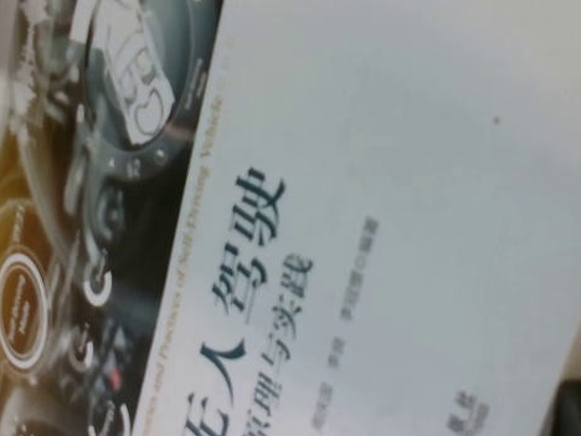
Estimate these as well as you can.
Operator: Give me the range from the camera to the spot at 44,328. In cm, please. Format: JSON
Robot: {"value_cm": 21.3}
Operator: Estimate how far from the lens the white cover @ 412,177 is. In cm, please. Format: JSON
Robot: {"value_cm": 12.5}
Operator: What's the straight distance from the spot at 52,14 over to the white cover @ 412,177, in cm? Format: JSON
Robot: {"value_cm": 12.8}
